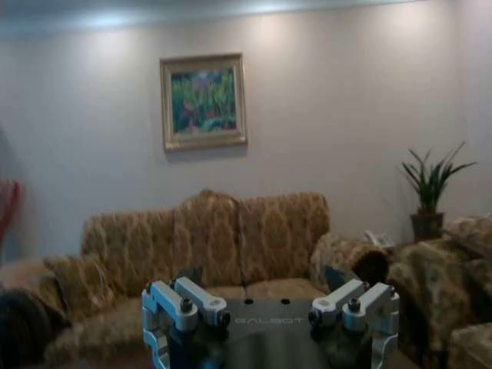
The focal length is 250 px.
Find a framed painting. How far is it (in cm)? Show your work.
Position in the image: (204, 101)
Edge pixels: (161, 105), (244, 100)
Size in pixels = sqrt((244 - 161)**2 + (105 - 100)**2) = 83 px
Physical size ~ 77.4 cm
Distance = focal length * physical size / size in pixels = 250 * 77.4 / 83 = 233.1 cm
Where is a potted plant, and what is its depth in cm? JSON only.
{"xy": [432, 188], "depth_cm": 211.2}
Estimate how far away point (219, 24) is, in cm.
240.0
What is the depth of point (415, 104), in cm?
240.8
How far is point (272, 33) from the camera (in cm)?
240.5
